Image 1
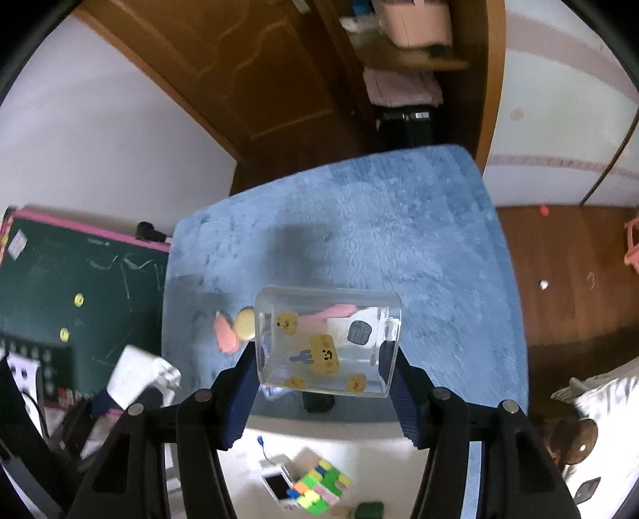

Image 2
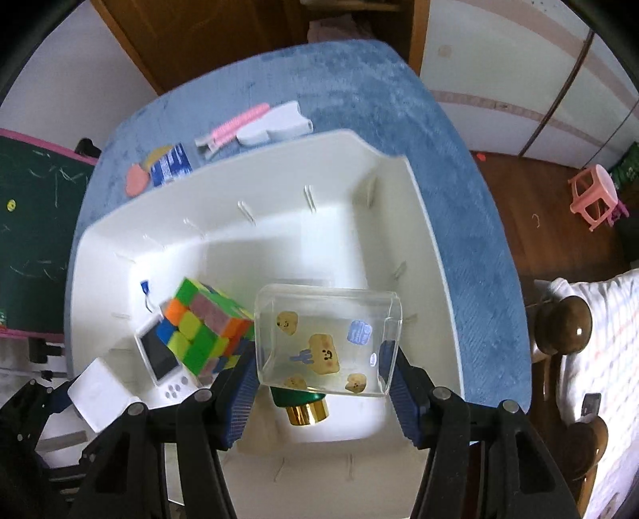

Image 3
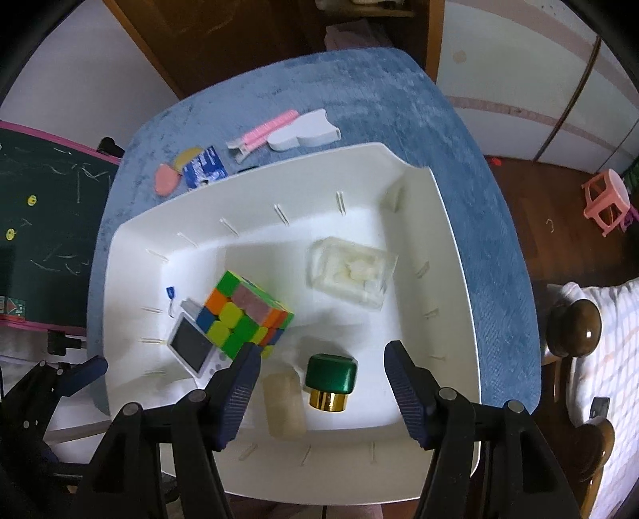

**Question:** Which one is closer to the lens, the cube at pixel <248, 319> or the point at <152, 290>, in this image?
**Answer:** It looks like the cube at pixel <248, 319> is nearer.

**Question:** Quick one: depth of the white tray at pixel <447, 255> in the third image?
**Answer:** It's 13.8 centimetres away.

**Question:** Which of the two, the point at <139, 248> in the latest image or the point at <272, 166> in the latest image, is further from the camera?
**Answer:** The point at <139, 248> in the latest image is farther.

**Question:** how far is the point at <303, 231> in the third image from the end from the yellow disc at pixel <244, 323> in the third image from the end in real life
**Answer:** Roughly 16.6 centimetres.

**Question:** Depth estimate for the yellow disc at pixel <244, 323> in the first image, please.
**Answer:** I'd estimate 35.2 centimetres.

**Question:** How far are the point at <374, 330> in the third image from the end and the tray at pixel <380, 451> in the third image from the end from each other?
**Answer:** ~26.0 centimetres

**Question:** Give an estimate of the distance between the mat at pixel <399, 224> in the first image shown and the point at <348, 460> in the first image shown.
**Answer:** The distance is about 33.2 centimetres.

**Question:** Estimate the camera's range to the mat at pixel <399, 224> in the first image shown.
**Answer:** I'd say 32.4 centimetres.

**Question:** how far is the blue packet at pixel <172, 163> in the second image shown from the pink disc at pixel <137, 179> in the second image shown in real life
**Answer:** That's roughly 9.3 centimetres.

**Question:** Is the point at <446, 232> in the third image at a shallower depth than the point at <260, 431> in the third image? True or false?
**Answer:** True

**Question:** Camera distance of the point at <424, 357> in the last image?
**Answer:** Estimated at 18.8 centimetres.

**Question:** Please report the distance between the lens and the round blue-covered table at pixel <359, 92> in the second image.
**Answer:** I'd say 24.8 centimetres.

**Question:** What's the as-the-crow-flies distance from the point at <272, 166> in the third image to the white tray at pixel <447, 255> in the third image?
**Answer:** Estimated: 13.3 centimetres.

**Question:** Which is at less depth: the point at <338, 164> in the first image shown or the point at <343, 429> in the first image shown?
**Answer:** That's the point at <343, 429> in the first image shown.

